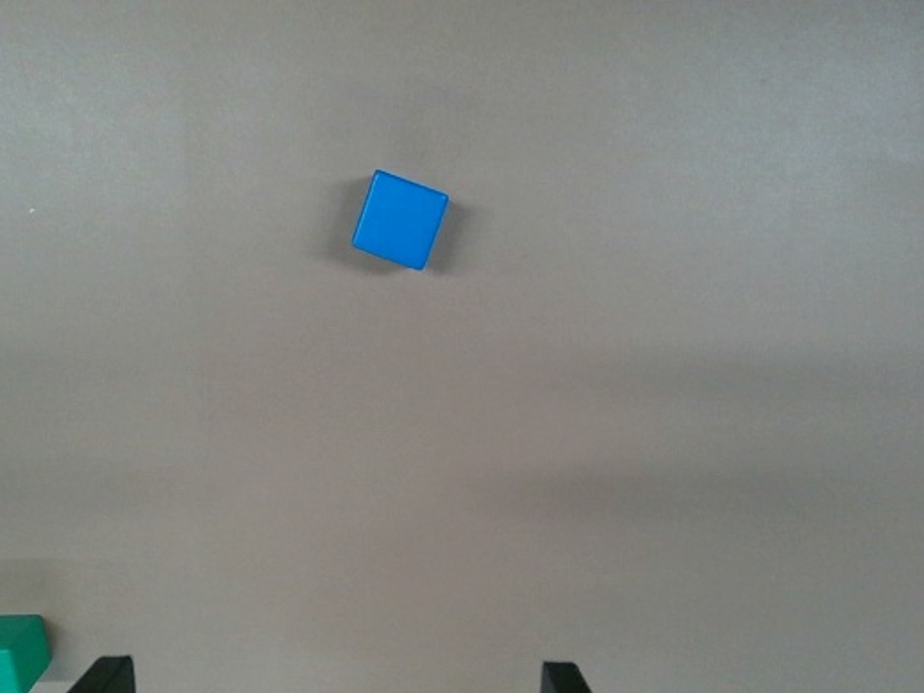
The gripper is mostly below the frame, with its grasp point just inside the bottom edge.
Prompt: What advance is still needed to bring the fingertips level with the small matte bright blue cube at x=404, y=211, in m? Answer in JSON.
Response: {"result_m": 0.293}

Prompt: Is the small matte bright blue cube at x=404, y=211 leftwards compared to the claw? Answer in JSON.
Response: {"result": false}

